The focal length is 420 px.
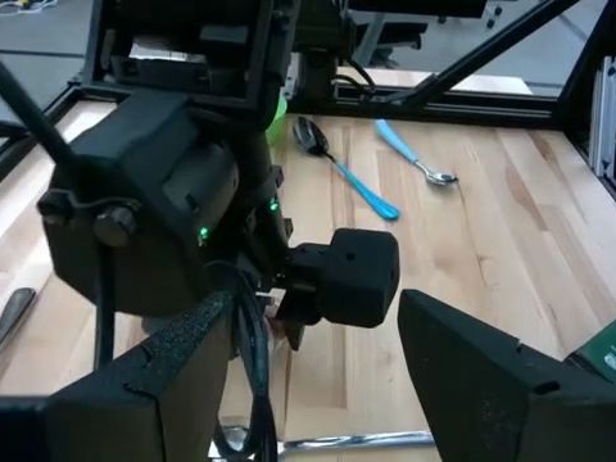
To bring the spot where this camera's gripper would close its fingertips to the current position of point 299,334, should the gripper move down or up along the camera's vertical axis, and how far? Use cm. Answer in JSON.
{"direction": "down", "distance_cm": 5.4}

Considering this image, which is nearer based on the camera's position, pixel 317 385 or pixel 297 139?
pixel 317 385

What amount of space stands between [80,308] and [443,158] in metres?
0.453

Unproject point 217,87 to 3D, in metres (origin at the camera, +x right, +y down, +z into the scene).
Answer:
(-0.036, -0.057, 0.164)

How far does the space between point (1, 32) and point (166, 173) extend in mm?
4201

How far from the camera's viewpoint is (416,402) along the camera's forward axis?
1.024 feet

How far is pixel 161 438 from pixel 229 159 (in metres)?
0.129

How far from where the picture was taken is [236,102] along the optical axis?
0.162 m

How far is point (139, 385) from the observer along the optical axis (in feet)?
0.194

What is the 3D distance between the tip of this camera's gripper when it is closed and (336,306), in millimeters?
135

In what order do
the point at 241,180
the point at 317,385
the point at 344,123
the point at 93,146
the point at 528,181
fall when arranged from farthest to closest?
the point at 344,123, the point at 528,181, the point at 317,385, the point at 241,180, the point at 93,146

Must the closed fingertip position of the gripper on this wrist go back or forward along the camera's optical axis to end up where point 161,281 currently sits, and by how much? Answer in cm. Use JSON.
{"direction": "forward", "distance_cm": 4.0}

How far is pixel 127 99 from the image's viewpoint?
157mm

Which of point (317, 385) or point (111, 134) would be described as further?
point (317, 385)

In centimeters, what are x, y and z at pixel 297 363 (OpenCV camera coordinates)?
(-0.9, 10.5, 32.7)

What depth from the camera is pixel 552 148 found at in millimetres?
581

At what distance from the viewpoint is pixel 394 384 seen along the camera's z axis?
321 millimetres

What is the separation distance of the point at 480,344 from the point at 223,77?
136mm

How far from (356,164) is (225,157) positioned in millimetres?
375

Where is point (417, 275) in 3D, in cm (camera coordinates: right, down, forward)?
(10.3, 4.2, 40.4)

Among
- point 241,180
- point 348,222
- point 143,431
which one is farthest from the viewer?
point 348,222

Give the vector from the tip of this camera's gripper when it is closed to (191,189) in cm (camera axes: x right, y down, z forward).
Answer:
(-4.4, -3.5, 3.7)

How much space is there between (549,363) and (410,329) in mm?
34

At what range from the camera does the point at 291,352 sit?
0.334 meters

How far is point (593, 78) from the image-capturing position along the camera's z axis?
562 mm

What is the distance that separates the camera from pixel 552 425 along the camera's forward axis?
2.23 inches

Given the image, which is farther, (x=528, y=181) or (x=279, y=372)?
(x=528, y=181)
